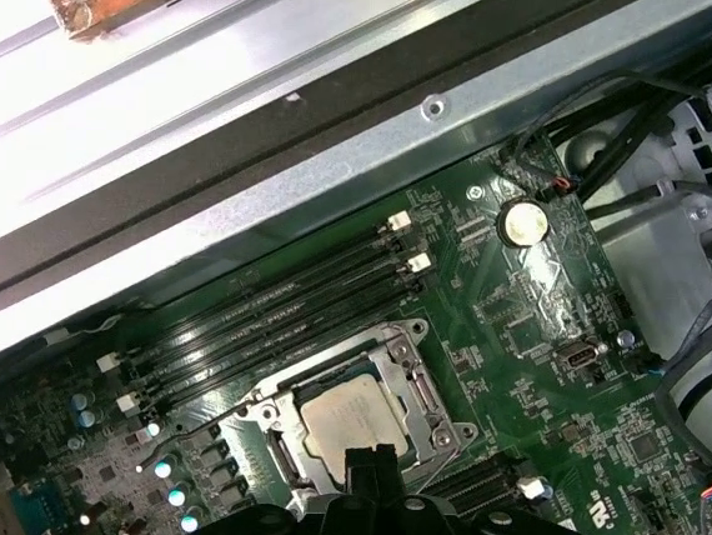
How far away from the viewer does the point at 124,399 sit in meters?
0.22

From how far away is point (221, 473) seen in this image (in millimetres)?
231

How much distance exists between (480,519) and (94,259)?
9.4 centimetres

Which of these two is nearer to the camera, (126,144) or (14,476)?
(14,476)

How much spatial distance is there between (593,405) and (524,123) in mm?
138

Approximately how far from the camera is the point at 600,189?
0.26 m

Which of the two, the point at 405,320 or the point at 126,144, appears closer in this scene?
the point at 405,320

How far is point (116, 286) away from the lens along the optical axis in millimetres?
89

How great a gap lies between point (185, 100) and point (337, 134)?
0.20m

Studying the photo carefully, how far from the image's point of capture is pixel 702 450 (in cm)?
23.0

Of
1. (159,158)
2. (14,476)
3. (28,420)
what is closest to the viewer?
(159,158)

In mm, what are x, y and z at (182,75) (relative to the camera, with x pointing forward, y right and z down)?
(258, -91, -101)

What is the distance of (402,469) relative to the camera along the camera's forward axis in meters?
0.23

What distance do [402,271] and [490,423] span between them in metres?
0.09

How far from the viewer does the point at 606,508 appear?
0.24 metres

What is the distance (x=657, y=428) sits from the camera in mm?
240

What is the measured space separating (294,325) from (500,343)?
3.90 inches

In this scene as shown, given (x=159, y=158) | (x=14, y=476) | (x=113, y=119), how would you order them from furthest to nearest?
1. (x=113, y=119)
2. (x=14, y=476)
3. (x=159, y=158)

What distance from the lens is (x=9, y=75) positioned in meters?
0.26

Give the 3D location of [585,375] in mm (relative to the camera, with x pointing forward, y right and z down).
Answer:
(239, 110, 52)

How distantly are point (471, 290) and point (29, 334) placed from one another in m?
0.19

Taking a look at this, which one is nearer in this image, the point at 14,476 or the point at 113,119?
the point at 14,476

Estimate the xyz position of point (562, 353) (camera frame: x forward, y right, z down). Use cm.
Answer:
(23.5, 9.8, 4.1)
